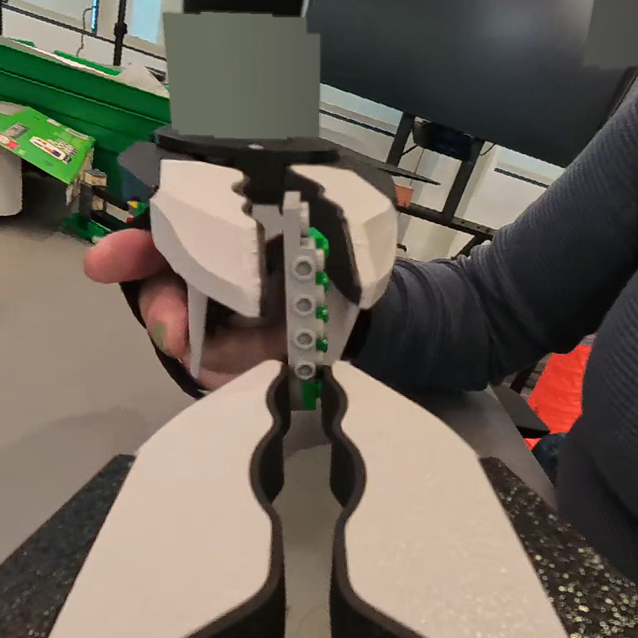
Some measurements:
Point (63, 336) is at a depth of 14.0 in.
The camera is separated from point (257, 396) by 4.3 in.
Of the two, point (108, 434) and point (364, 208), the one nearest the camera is point (364, 208).
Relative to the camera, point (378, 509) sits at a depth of 3.2 in.
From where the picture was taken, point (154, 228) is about 6.2 in away.
